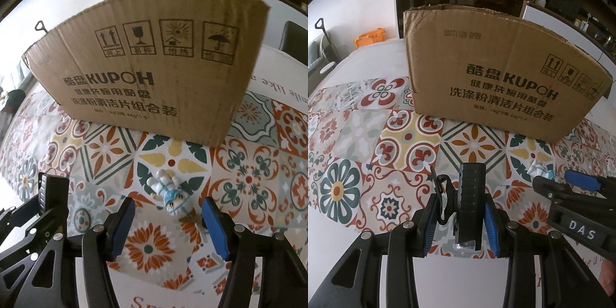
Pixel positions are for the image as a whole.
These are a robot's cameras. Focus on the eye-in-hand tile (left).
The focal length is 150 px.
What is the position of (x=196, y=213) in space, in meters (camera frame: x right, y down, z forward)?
(0.043, 0.060, 0.135)

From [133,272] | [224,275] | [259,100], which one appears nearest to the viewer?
[224,275]

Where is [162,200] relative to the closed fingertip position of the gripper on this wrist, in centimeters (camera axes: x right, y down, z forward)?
(-0.5, 0.5, 2.2)

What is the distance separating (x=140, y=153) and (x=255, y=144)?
5.68 inches

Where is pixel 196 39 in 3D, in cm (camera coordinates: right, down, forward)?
(1.9, -5.8, 5.4)

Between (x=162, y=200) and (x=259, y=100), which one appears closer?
(x=162, y=200)

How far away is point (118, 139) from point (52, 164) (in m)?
0.128

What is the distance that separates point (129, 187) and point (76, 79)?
0.129m

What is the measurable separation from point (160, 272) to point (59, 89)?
0.782 feet

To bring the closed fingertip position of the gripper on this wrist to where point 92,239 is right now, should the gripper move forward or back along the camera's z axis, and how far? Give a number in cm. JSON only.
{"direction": "back", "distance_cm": 6.1}

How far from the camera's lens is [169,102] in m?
0.110

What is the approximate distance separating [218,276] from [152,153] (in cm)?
16.1

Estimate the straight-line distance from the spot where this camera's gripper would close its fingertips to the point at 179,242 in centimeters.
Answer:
4.7

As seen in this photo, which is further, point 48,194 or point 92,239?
point 48,194

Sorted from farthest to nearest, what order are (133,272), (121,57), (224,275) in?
(133,272) → (224,275) → (121,57)

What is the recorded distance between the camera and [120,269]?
125 millimetres

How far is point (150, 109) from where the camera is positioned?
0.128 metres

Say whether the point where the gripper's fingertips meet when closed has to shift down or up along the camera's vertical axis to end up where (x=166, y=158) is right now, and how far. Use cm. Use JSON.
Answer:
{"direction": "up", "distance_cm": 3.9}

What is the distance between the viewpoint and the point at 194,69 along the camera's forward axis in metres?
0.073

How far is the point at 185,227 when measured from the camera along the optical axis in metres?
0.132

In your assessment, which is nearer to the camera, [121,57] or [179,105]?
[121,57]

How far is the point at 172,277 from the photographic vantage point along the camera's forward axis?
112 mm

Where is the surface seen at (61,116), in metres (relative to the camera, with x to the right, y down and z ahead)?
(-0.186, -0.076, 0.242)

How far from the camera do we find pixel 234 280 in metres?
0.034

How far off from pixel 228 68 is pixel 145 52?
0.048 meters

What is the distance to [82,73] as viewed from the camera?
10.4 cm

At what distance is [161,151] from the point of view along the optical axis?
17.0cm
